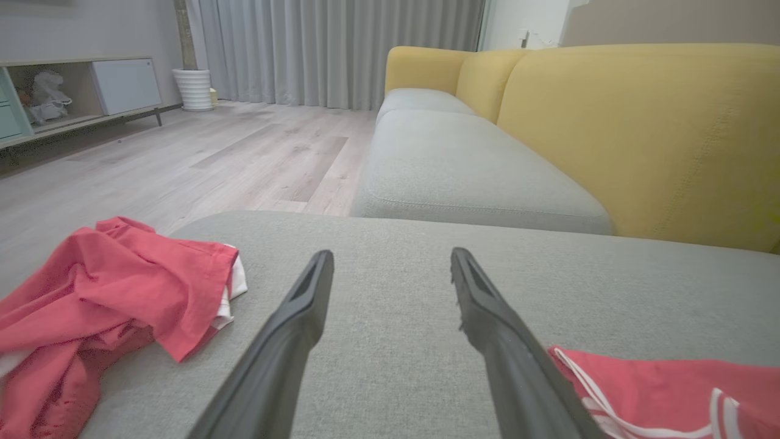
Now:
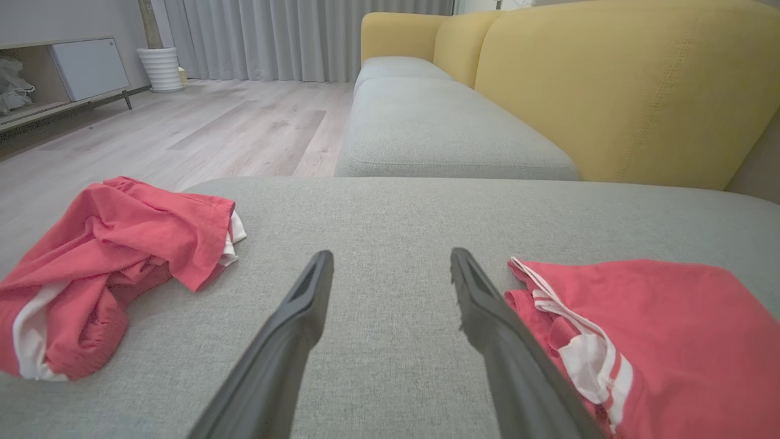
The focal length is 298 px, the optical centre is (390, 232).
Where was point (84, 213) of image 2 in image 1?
[69, 260]
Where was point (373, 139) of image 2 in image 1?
[394, 175]
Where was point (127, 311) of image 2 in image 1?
[99, 381]
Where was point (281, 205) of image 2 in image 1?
[290, 251]
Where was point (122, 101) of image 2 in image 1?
[153, 117]
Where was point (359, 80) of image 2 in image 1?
[382, 110]
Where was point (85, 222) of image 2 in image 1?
[69, 270]
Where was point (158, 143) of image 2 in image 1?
[182, 161]
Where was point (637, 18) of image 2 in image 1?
[678, 65]
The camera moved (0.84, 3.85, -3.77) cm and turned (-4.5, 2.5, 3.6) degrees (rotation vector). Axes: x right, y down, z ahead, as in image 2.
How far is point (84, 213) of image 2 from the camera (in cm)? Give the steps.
Match in image 1: (69, 260)
Lens distortion: too large to triangulate
Depth ≈ 24.9 cm
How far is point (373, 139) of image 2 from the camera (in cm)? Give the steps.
Match in image 1: (394, 175)
Lens distortion: small
With the camera's turn undone = (394, 175) rotated by (4.5, -2.5, -3.6) degrees = (377, 151)
Shift in y = 151 - 139 = 12 px
Pixels from centre = 151 - 232 = -81 px
Depth = (focal length * move down - pixels from centre * move ahead) / shift = (298 * 3.85 - (-81) * (-3.77)) / 12 = (1147.3 - 305.37) / 12 = 841.93 / 12 = 70.2 cm
